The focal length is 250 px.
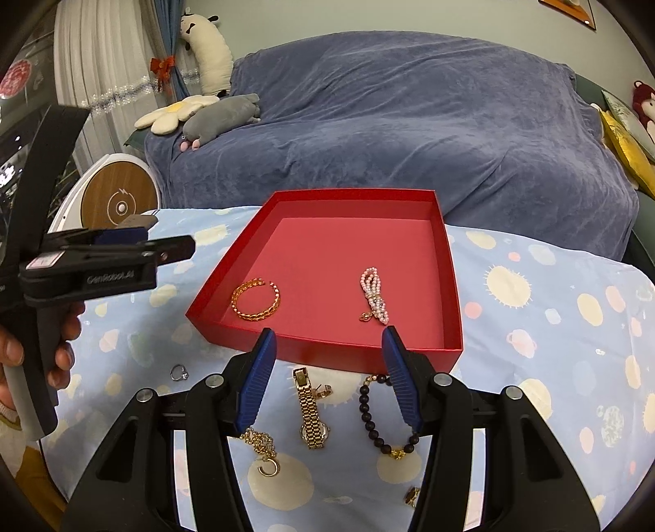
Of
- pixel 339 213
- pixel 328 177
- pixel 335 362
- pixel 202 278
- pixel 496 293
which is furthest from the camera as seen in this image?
pixel 328 177

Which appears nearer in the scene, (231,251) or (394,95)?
(231,251)

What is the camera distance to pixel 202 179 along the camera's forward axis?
3.143ft

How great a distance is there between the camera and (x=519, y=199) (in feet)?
1.905

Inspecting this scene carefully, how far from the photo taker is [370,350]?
0.551 ft

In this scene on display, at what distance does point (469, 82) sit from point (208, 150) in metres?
1.199

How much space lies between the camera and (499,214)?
625mm

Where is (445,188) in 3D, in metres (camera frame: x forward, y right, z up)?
(0.663, 0.347, 0.230)

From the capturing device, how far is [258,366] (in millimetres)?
90

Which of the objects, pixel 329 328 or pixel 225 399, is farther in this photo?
pixel 329 328

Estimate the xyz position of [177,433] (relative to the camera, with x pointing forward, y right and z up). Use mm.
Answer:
(165, -140, -156)

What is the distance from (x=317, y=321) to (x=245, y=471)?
16.1 centimetres

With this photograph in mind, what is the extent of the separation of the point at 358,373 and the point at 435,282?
13.0 cm

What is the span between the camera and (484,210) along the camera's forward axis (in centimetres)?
64.1

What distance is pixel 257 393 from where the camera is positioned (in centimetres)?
8.6

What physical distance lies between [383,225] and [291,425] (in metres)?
0.278

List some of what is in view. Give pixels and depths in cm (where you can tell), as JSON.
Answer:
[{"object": "silver ring", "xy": [179, 373]}, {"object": "gold link-band watch", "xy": [311, 413]}, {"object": "gold twisted-link bangle", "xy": [256, 301]}, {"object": "shallow red cardboard tray", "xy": [324, 348], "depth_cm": 18.0}, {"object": "fine gold chain", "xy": [260, 444]}, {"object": "dark round-bead bracelet", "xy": [381, 418]}]

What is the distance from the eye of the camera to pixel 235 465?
0.480 feet
